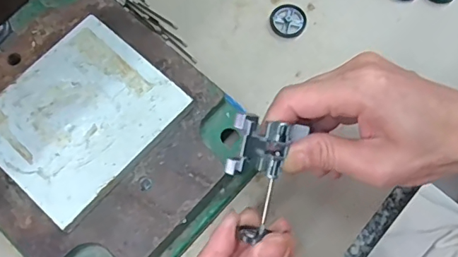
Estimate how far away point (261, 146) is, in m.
0.235
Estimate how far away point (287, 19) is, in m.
0.355
